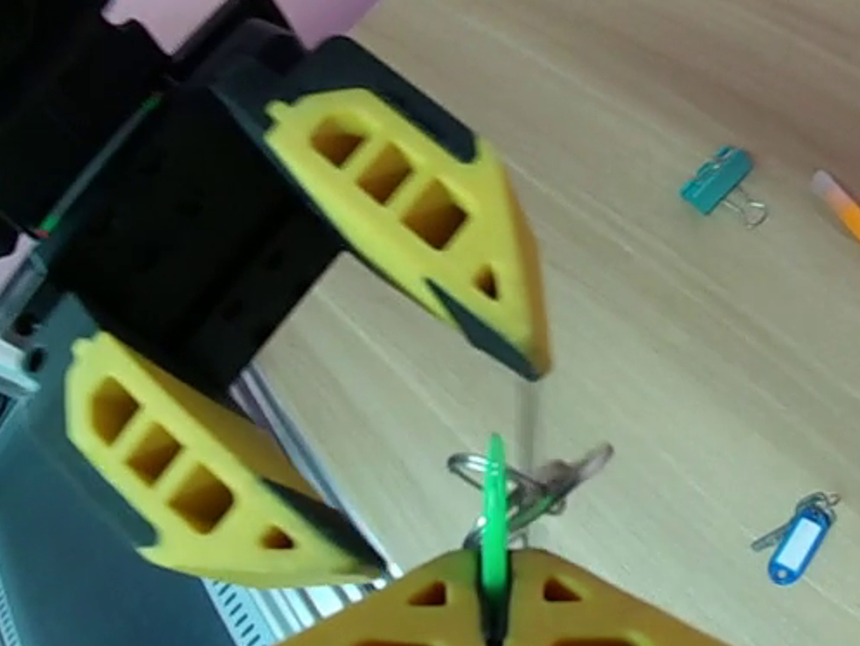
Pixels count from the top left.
Q: Turned upside down, would this picture show the teal clip on the gripper's left?
A: yes
Q: To slide the teal clip toward the centre of the photo, which side of it should you push on, left or right?
A: right
